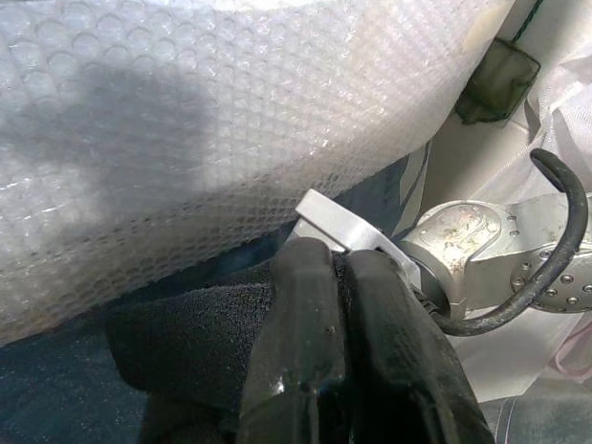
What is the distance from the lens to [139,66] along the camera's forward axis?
145mm

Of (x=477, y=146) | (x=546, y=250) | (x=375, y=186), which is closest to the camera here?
(x=546, y=250)

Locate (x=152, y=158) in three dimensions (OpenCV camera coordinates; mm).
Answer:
(-64, -29, 174)

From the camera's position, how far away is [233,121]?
19.0 cm

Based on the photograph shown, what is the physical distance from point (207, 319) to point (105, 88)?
0.097 metres

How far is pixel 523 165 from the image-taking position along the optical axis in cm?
54.9

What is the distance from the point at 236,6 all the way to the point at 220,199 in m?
0.102

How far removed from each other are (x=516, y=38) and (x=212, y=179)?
0.480 m

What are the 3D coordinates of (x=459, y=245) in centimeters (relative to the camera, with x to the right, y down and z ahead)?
(7.6, 1.1, 18.0)

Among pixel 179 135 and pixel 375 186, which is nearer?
pixel 179 135

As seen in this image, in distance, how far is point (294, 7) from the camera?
0.562 feet

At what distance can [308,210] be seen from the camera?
127 mm

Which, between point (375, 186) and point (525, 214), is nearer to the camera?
point (525, 214)

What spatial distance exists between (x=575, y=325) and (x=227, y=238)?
461mm

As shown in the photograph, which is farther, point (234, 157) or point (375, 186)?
point (375, 186)

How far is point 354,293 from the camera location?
7.0 cm

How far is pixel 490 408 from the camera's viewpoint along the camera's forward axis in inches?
15.55

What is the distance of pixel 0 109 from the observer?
4.99 inches

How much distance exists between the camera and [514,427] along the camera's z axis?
0.361m

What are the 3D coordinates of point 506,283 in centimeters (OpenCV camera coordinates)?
(9.8, 2.9, 17.8)

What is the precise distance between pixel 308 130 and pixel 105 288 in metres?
0.146

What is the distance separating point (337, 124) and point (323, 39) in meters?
0.062

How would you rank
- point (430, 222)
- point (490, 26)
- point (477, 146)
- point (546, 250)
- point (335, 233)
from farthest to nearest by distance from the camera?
point (477, 146) > point (490, 26) > point (430, 222) > point (546, 250) > point (335, 233)
